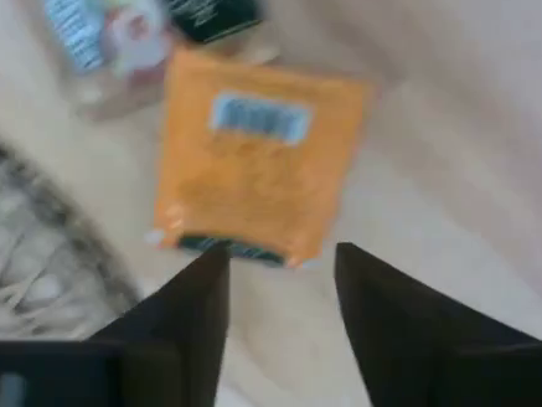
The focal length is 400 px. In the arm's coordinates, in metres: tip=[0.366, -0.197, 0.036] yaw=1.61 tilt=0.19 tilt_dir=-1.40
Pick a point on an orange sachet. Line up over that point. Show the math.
Orange sachet: at (263, 127)
Going straight down, the gripper lands at: (295, 196)
Error right in the picture ~ -0.012 m
Error up in the picture ~ 0.025 m
Picture right, in the arm's axes = (cos(yaw), sin(yaw)) = (cos(1.61), sin(1.61)) = (-0.039, 0.999)
Picture up, in the arm's axes = (-sin(yaw), cos(yaw)) = (-0.999, -0.039)
Move = error right * picture right + error up * picture up = -0.012 * (-0.039, 0.999) + 0.025 * (-0.999, -0.039) = (-0.025, -0.013) m
New position = tip + move = (0.366, -0.197) + (-0.025, -0.013) = (0.341, -0.210) m
Distance to move = sqrt((-0.025)**2 + (-0.013)**2) = 0.028 m
Lined up already (within 0.02 m)? 0.028 >= 0.02, so no
